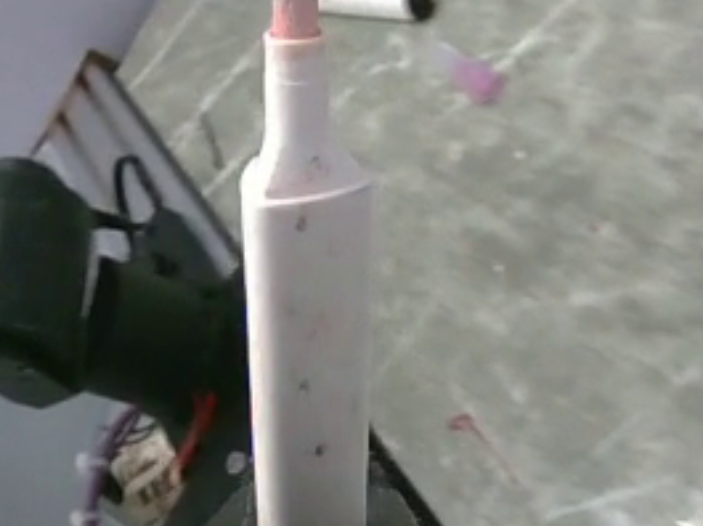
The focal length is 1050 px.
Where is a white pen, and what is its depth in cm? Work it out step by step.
Position in the image: (309, 203)
Opposite edges: (250, 375), (367, 375)
Size in pixels = 367 - 250 = 117 px
True size ≈ 1.2 cm
Distance from the camera = focal length × true size / size in pixels = 1050 × 1.2 / 117 = 10.8 cm
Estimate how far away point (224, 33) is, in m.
0.583
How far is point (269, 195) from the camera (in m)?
0.098
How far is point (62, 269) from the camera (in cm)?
41.3
